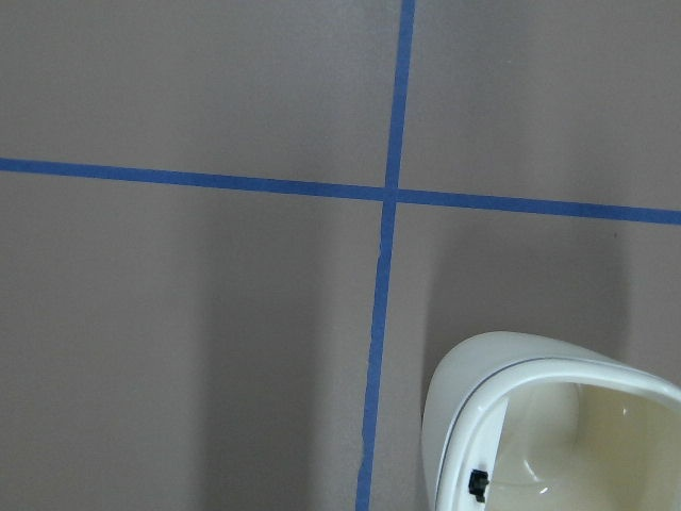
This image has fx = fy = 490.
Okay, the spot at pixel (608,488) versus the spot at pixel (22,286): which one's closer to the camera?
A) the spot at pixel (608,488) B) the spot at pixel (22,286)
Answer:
A) the spot at pixel (608,488)
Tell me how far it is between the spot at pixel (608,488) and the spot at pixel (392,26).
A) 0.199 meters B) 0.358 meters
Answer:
B) 0.358 meters
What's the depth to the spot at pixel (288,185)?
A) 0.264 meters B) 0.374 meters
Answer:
B) 0.374 meters
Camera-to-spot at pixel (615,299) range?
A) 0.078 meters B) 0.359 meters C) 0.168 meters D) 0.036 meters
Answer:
B) 0.359 meters
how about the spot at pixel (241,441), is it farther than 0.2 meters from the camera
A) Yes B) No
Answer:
A) Yes
